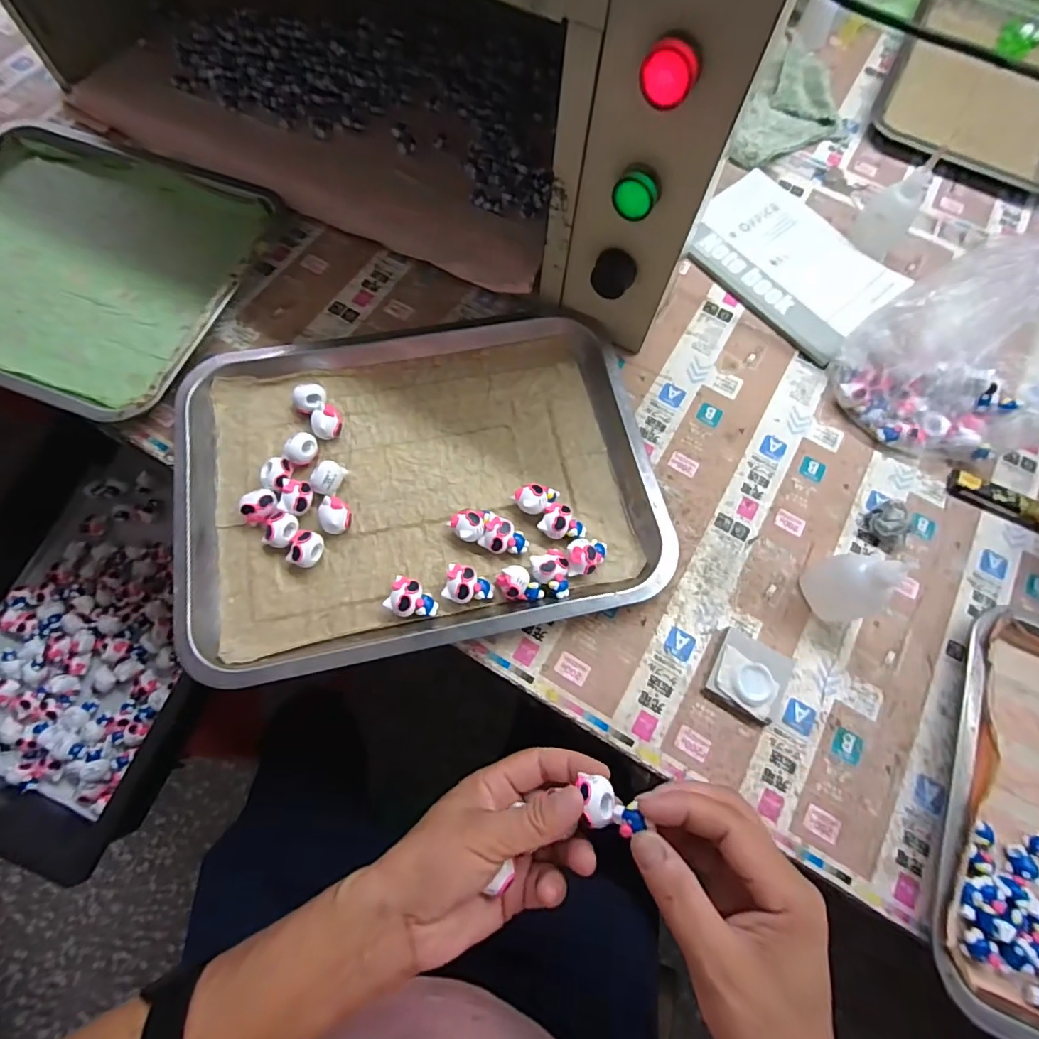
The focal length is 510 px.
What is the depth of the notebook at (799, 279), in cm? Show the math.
Opposite edges: (712, 198), (862, 321)
True span ≈ 18.6 cm
Span in pixels = √((862 − 712)² + (321 − 198)²) = 194 px
Distance from the camera = focal length × true span / span in pixels = 510 × 18.6 / 194 = 48.9 cm
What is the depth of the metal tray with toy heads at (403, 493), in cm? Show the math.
Opposite edges: (172, 534), (640, 439)
True span ≈ 37.2 cm
Span in pixels = √((640 − 172)² + (534 − 439)²) = 478 px
Distance from the camera = focal length × true span / span in pixels = 510 × 37.2 / 478 = 39.7 cm
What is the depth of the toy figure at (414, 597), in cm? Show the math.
Opposite edges: (382, 602), (437, 602)
True span ≈ 3.8 cm
Span in pixels = 437 − 382 = 55 px
Distance from the camera = focal length × true span / span in pixels = 510 × 3.8 / 55 = 35.2 cm
